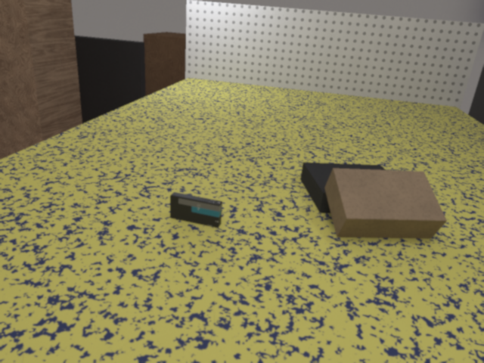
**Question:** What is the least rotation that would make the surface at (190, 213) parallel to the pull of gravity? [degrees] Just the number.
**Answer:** 0

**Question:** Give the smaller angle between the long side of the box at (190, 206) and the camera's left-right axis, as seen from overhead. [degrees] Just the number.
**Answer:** 16

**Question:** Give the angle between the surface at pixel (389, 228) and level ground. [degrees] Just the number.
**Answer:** 64

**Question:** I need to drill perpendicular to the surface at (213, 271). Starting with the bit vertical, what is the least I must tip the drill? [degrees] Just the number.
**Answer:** 0

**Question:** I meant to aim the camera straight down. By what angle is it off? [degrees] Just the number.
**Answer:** 67

